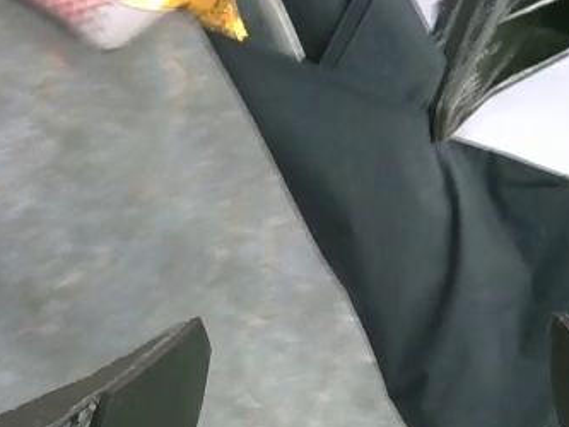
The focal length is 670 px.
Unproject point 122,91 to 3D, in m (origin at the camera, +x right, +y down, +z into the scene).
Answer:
(-0.132, -0.100, 0.583)

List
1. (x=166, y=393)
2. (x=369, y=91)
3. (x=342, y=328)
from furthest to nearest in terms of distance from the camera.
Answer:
1. (x=342, y=328)
2. (x=369, y=91)
3. (x=166, y=393)

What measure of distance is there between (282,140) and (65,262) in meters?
0.29

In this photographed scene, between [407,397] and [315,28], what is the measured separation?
11.3 centimetres

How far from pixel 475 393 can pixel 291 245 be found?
1.170 feet

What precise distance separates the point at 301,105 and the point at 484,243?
2.67 inches

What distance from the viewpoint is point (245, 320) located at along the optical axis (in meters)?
0.47

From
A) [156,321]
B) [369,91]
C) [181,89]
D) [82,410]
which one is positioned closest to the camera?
[82,410]

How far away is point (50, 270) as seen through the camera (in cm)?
42.6

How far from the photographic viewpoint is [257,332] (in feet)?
1.54

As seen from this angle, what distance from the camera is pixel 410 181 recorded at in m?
0.18

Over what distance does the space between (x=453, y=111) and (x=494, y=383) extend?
0.09 meters

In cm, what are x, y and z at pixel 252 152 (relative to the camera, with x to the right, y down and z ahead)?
(-2.7, -5.4, 61.6)

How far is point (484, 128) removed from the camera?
84.7 cm

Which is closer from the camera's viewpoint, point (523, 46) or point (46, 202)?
point (523, 46)

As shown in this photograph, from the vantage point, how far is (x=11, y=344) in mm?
381

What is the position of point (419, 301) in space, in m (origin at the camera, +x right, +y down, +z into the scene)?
(0.040, 0.026, 0.194)

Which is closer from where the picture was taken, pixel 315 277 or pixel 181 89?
pixel 315 277

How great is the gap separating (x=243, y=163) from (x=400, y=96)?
426mm

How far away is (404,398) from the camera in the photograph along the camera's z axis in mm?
204

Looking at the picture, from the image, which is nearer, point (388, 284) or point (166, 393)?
point (166, 393)

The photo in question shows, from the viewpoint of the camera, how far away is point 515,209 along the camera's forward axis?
7.61 inches

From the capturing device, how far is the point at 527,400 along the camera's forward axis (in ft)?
0.66
